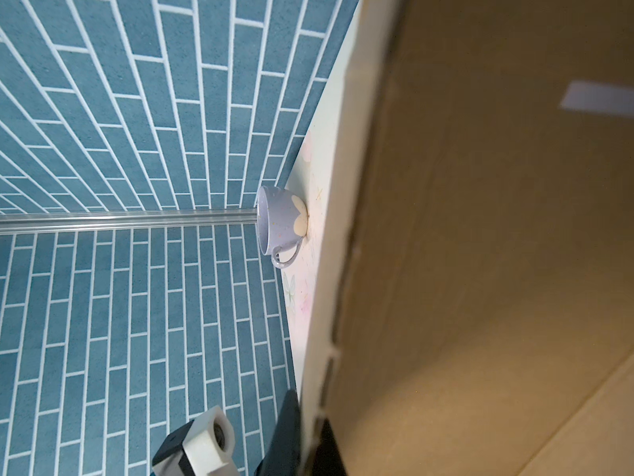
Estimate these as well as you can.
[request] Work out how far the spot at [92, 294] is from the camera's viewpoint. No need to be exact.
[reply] 24 inches
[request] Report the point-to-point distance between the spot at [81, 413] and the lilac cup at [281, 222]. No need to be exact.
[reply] 23 inches
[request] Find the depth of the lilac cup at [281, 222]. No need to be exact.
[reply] 18 inches
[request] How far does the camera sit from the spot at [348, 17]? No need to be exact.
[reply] 14 inches
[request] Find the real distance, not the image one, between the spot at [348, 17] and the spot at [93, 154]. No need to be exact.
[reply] 19 inches
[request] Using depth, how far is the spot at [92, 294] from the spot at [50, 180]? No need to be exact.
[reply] 10 inches
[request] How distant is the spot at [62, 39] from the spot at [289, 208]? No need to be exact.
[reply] 14 inches
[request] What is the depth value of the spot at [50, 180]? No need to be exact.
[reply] 20 inches
